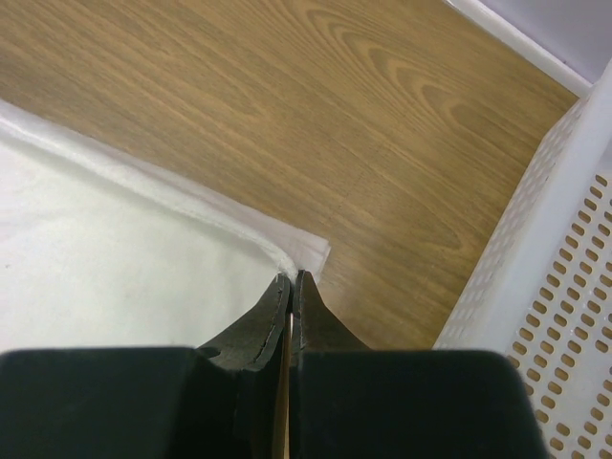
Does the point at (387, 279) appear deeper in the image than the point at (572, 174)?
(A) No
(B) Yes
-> B
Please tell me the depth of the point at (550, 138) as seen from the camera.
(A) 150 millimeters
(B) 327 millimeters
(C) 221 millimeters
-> C
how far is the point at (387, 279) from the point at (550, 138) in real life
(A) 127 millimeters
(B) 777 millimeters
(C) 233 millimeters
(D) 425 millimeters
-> A
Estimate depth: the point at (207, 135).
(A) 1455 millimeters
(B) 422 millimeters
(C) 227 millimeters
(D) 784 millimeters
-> C
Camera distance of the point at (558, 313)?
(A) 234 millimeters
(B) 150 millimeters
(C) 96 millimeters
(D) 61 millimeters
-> A
